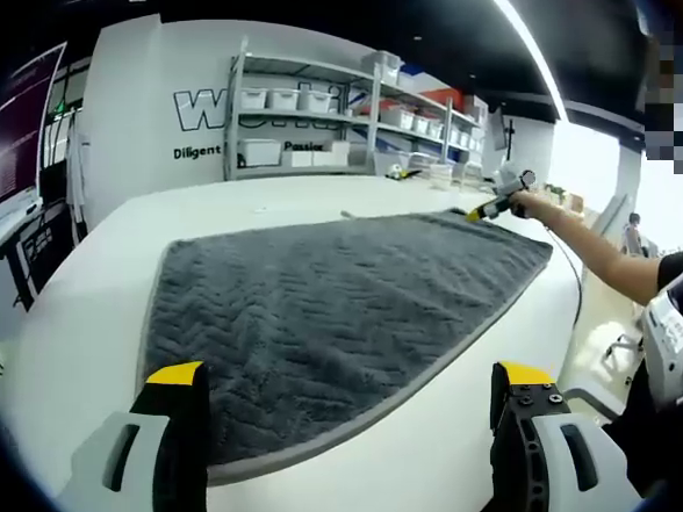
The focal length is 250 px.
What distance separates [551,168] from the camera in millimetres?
3860

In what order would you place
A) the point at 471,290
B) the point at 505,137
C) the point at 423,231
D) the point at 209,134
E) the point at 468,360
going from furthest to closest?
the point at 209,134 > the point at 505,137 > the point at 423,231 > the point at 471,290 > the point at 468,360

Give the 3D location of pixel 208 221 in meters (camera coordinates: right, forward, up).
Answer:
(-0.272, 0.448, 0.072)

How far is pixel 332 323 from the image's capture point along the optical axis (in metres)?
0.201

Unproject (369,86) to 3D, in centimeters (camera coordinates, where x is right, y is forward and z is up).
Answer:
(35.4, 264.7, 221.7)

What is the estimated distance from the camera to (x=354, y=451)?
0.341ft

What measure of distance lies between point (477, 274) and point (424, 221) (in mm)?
247

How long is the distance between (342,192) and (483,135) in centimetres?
514.3

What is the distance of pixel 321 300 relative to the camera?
23.1cm

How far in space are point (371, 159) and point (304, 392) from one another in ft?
8.907

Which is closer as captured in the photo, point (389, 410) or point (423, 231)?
point (389, 410)

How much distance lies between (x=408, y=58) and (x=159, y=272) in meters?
4.554

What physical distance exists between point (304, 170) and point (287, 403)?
2482mm

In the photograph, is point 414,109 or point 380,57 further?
point 414,109

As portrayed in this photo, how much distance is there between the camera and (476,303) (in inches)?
9.40

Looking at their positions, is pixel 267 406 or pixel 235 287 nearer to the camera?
pixel 267 406

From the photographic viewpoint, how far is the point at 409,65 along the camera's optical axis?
10.368 feet

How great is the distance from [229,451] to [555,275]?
0.513 m

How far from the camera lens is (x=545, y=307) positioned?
0.768ft

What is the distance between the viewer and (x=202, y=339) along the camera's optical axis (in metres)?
0.162

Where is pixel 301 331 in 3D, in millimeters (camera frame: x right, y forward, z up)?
(-32, 188, -60)

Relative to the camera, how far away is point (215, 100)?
1979mm

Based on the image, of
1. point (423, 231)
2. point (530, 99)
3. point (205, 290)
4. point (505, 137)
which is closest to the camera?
point (205, 290)
